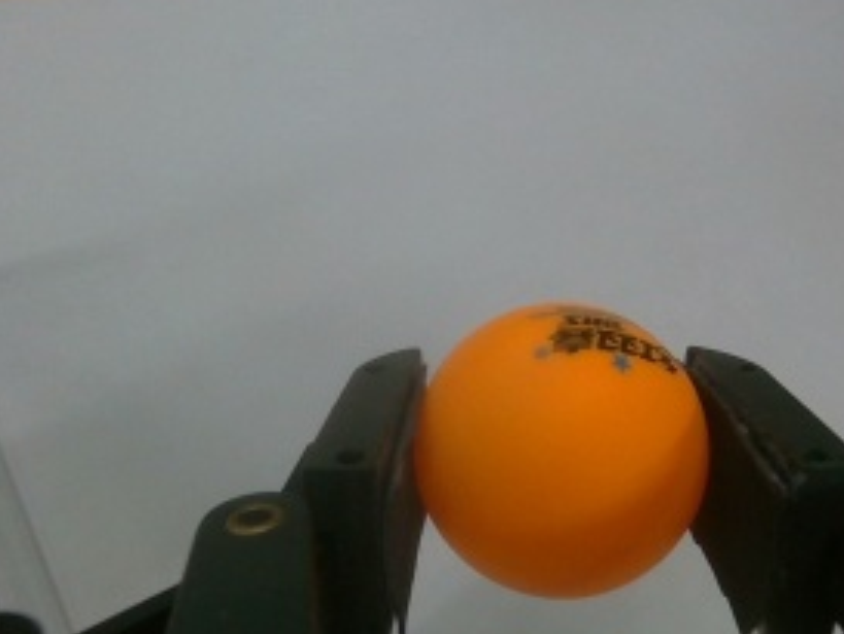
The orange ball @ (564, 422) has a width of 3.4 centimetres.
